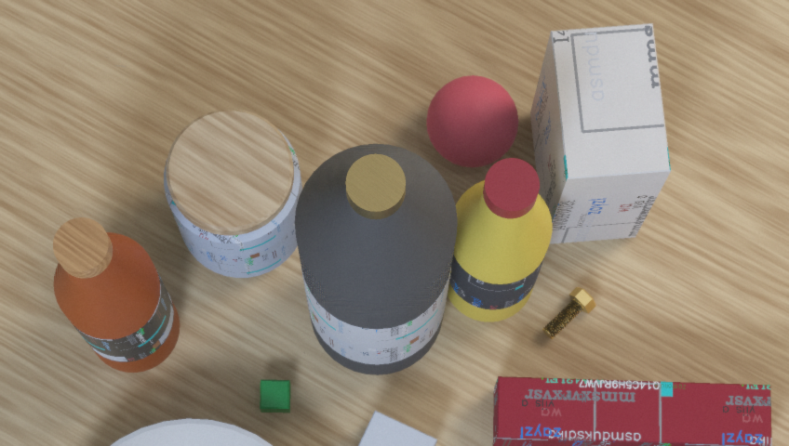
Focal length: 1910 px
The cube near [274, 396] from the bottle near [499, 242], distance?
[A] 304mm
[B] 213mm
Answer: B
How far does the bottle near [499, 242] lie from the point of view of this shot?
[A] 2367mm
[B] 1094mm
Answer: B
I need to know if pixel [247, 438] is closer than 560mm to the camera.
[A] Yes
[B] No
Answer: B
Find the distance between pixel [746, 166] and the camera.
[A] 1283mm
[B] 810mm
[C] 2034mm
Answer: A
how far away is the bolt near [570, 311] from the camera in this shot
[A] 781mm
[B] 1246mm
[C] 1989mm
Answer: B
